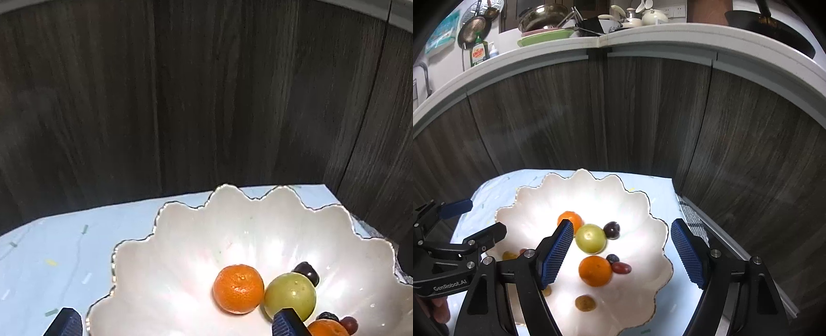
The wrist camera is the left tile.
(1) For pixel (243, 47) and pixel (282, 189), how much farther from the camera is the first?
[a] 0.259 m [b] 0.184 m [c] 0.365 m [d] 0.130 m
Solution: [d]
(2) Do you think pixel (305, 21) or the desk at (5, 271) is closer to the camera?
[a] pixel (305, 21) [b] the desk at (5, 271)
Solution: [b]
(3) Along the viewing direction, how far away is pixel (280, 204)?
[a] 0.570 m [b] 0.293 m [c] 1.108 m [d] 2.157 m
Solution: [b]
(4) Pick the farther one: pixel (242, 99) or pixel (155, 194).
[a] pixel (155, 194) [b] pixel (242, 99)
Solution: [a]
